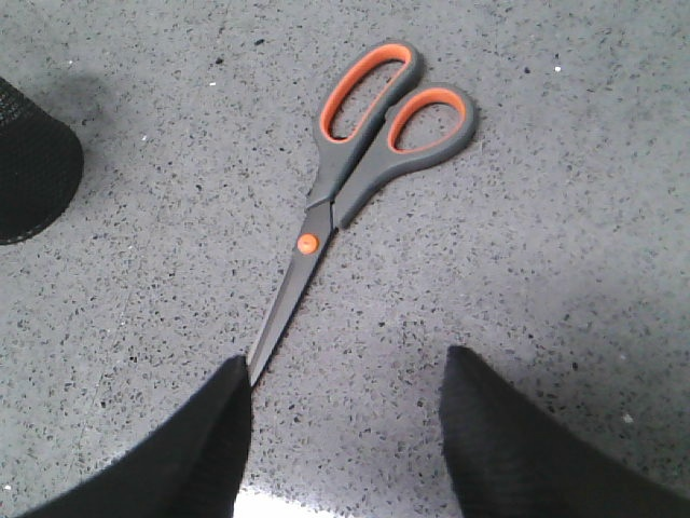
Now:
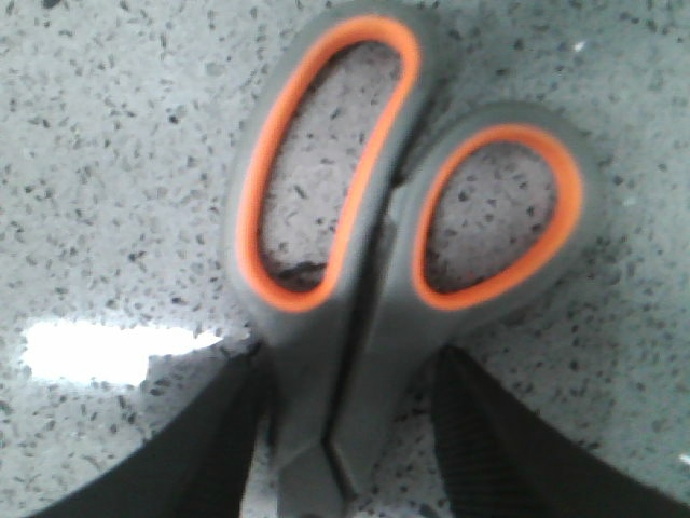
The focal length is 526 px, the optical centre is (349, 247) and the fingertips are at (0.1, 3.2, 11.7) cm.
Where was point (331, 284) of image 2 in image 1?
[353, 134]
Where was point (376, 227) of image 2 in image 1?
[378, 120]
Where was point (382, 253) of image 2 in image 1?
[378, 130]
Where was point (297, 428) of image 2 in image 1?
[320, 189]
